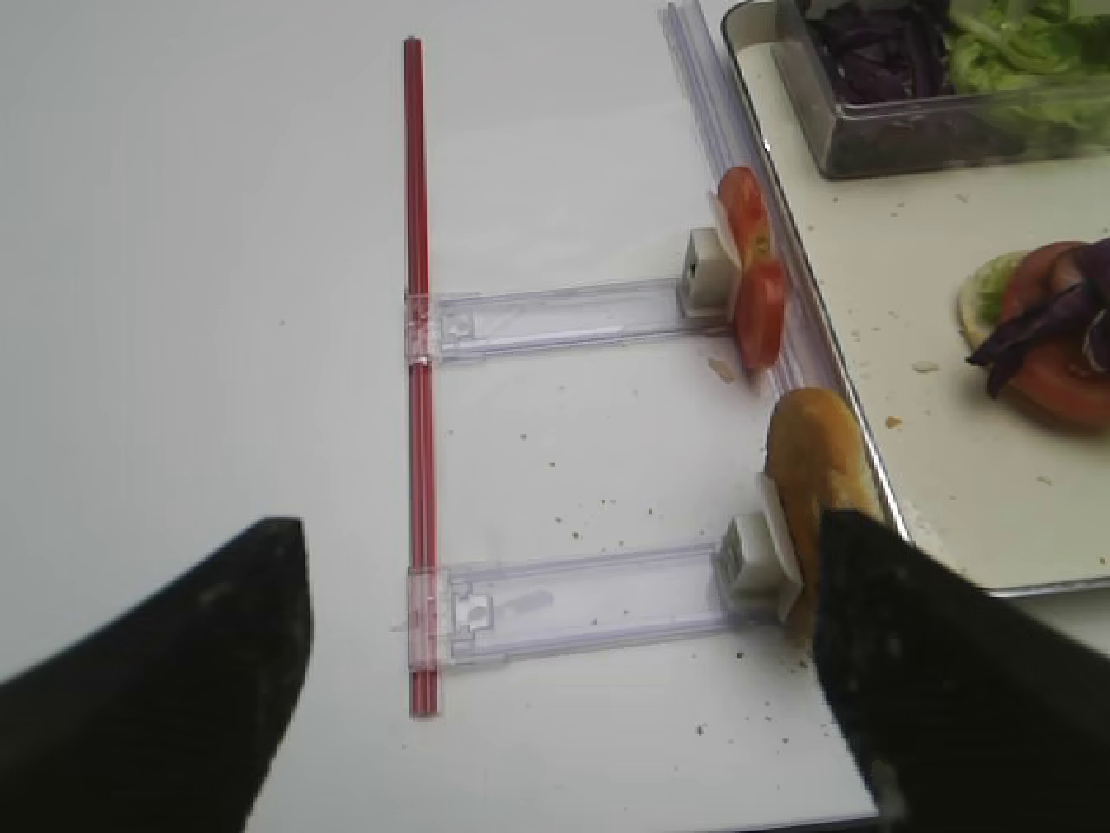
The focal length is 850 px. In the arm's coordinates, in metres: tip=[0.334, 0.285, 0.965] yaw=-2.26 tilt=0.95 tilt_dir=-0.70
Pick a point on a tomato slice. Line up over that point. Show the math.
Tomato slice: pixel (760, 299)
Where the gripper would land: (550, 788)
Error right in the image ≈ 0.087 m
Error up in the image ≈ 0.174 m
Image right, in the arm's axes = (cos(yaw), sin(yaw)) = (cos(-2.26), sin(-2.26)) = (-0.636, -0.772)
Image up, in the arm's axes = (-sin(yaw), cos(yaw)) = (0.772, -0.636)
Move = error right × image right + error up × image up = 0.087 × (-0.636, -0.772) + 0.174 × (0.772, -0.636) = (0.079, -0.178) m
Target = tip + move = (0.334, 0.285) + (0.079, -0.178) = (0.413, 0.107) m
Distance to move = √(0.079² + (-0.178)²) = 0.195 m
Already lined up (within 0.02 m)? 0.195 ≥ 0.02, so no
